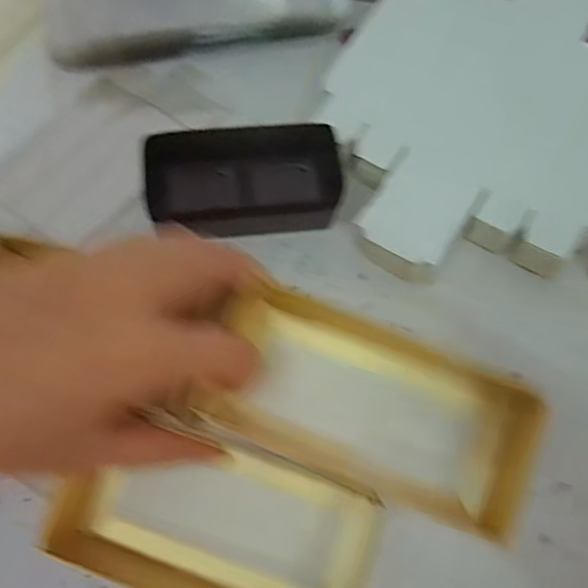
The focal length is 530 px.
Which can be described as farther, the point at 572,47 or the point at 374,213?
the point at 572,47

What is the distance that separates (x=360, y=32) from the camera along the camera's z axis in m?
0.357

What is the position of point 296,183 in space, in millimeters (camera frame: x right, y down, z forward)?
(1, -66, 328)

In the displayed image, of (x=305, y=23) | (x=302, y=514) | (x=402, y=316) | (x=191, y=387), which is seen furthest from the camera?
(x=305, y=23)

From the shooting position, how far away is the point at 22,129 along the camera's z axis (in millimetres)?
358

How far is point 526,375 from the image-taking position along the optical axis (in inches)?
12.16

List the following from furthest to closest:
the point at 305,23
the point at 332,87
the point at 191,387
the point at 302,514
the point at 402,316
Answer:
the point at 305,23 → the point at 332,87 → the point at 402,316 → the point at 302,514 → the point at 191,387

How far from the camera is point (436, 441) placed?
0.688 feet

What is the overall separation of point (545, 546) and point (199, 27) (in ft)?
1.263

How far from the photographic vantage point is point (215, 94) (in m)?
0.379

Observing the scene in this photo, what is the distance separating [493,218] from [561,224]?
0.037 m

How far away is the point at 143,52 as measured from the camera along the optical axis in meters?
0.375

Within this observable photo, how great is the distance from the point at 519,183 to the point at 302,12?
195mm

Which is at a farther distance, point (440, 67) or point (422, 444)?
point (440, 67)

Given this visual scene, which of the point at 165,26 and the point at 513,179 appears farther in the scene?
the point at 165,26

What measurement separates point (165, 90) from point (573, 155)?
0.885 ft

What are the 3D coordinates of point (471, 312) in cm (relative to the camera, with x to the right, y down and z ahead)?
(10.8, 1.2, 32.2)

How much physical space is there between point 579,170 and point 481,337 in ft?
0.379

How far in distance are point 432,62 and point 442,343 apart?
183mm

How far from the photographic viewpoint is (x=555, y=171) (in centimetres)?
32.5

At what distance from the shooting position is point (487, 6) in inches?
14.69

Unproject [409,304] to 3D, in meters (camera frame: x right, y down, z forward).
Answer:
(0.070, 0.007, 0.320)

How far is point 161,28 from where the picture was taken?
1.219ft
